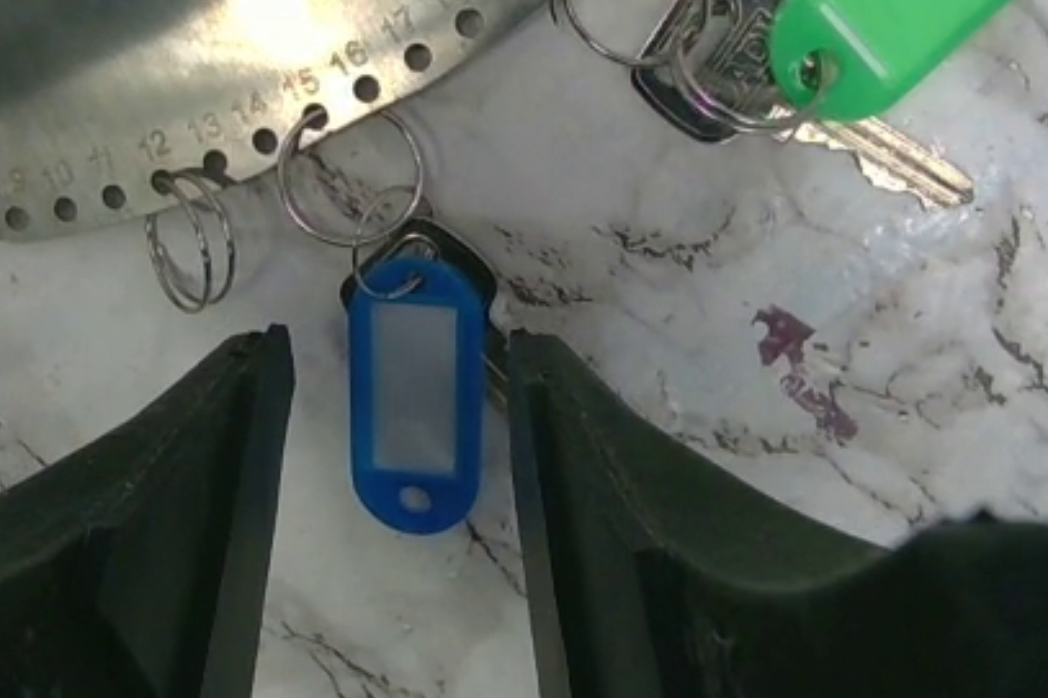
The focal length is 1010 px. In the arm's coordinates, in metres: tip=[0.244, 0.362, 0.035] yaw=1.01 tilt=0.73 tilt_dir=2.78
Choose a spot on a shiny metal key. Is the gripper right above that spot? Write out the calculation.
Shiny metal key: pixel (902, 166)
Going straight down, the gripper lands at: (416, 326)
Gap right in the image ≈ 0.074 m
Gap up in the image ≈ 0.027 m
Image right, in the arm's axes = (cos(yaw), sin(yaw)) = (cos(1.01), sin(1.01)) = (0.532, 0.847)
Image up, in the arm's axes = (-sin(yaw), cos(yaw)) = (-0.847, 0.532)
Move = gap right * image right + gap up * image up = 0.074 * (0.532, 0.847) + 0.027 * (-0.847, 0.532) = (0.016, 0.077) m
New position = tip + move = (0.244, 0.362) + (0.016, 0.077) = (0.260, 0.439) m
Length of the move = sqrt(0.016^2 + 0.077^2) = 0.079 m
Lined up (within 0.02 m)? 0.079 >= 0.02, so no
